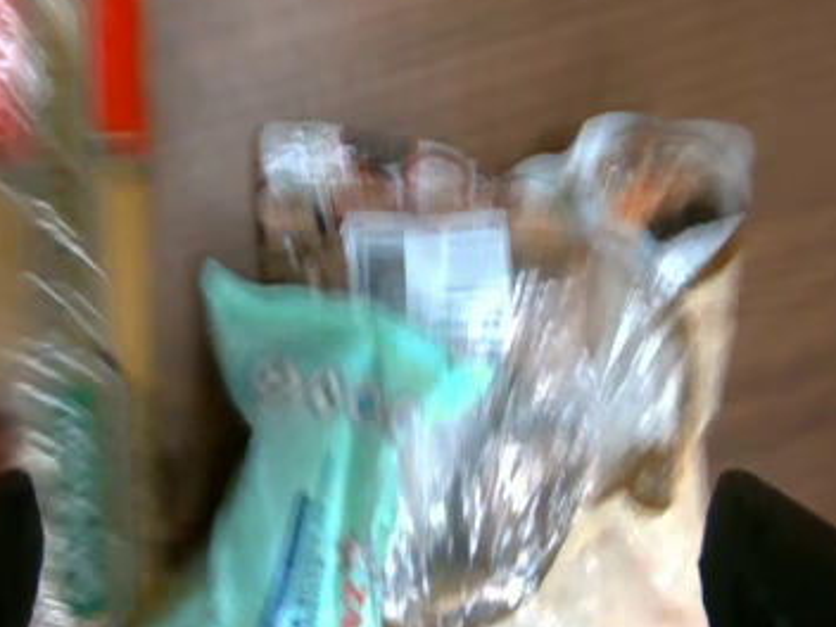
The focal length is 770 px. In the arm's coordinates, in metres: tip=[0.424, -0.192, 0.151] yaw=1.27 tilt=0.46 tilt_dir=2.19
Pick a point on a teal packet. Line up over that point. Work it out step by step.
Teal packet: at (345, 381)
Where the gripper would land: (225, 321)
Gap right in the picture ≈ 0.033 m
Gap up in the picture ≈ -0.017 m
Picture right, in the arm's axes = (cos(yaw), sin(yaw)) = (cos(1.27), sin(1.27)) = (0.296, 0.955)
Picture up, in the arm's axes = (-sin(yaw), cos(yaw)) = (-0.955, 0.296)
Move = gap right × picture right + gap up × picture up = 0.033 × (0.296, 0.955) + (-0.017) × (-0.955, 0.296) = (0.026, 0.026) m
Target = tip + move = (0.424, -0.192) + (0.026, 0.026) = (0.450, -0.166) m
Length of the move = √(0.026² + 0.026²) = 0.037 m
Lined up already (within 0.02 m)? 0.037 ≥ 0.02, so no
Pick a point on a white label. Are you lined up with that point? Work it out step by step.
White label: at (431, 262)
Where the gripper would land: (225, 321)
Gap right in the picture ≈ 0.064 m
Gap up in the picture ≈ 0.014 m
Picture right, in the arm's axes = (cos(yaw), sin(yaw)) = (cos(1.27), sin(1.27)) = (0.296, 0.955)
Picture up, in the arm's axes = (-sin(yaw), cos(yaw)) = (-0.955, 0.296)
Move = gap right × picture right + gap up × picture up = 0.064 × (0.296, 0.955) + 0.014 × (-0.955, 0.296) = (0.006, 0.065) m
Target = tip + move = (0.424, -0.192) + (0.006, 0.065) = (0.430, -0.127) m
Length of the move = √(0.006² + 0.065²) = 0.065 m
Lined up (within 0.02 m)? 0.065 ≥ 0.02, so no
